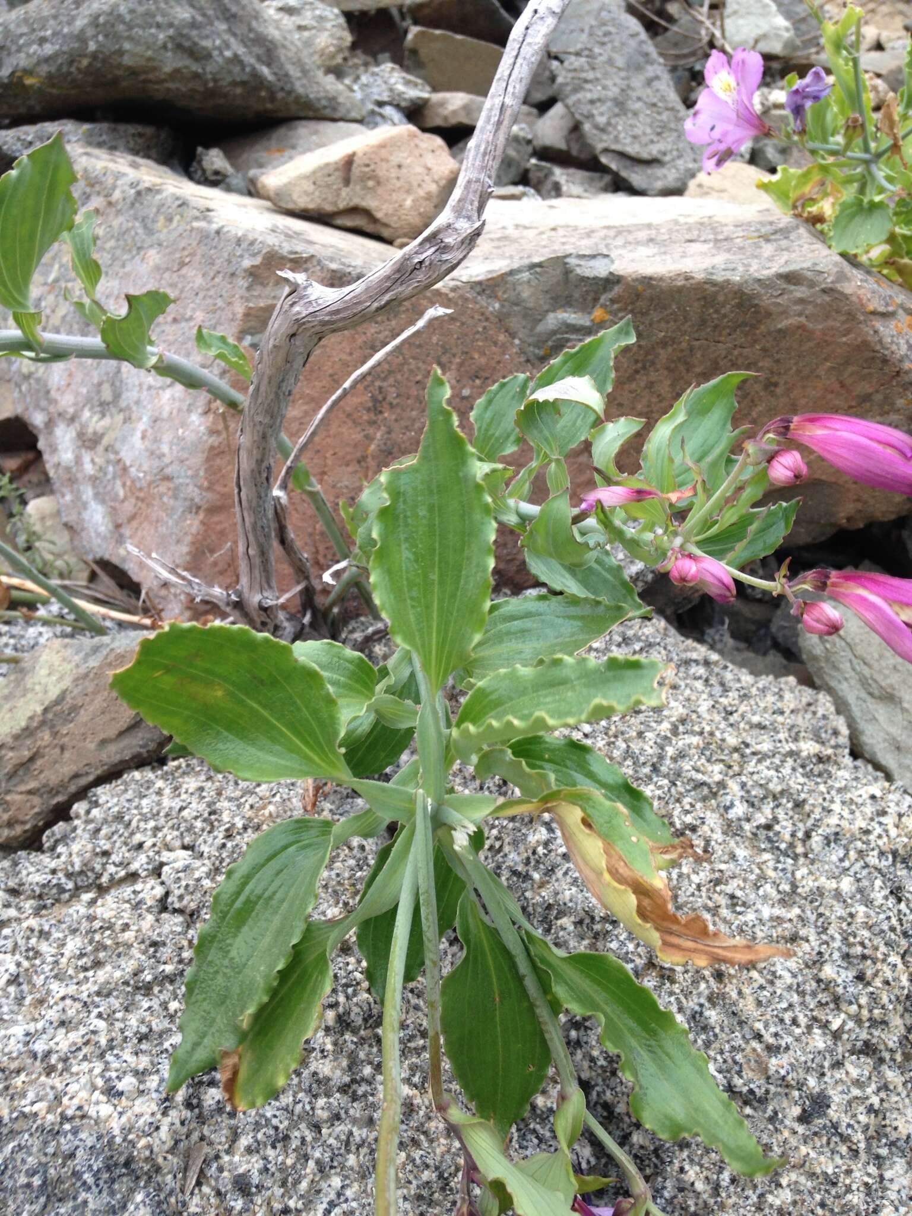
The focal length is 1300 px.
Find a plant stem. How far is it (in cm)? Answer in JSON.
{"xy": [429, 945], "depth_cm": 27.4}
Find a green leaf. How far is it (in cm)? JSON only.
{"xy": [434, 546], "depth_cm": 27.6}
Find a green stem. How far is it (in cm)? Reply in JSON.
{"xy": [522, 967], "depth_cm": 29.1}
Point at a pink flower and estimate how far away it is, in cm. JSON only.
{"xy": [727, 107], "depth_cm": 49.3}
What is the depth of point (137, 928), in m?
0.328
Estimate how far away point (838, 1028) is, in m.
0.322
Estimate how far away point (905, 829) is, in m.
0.359
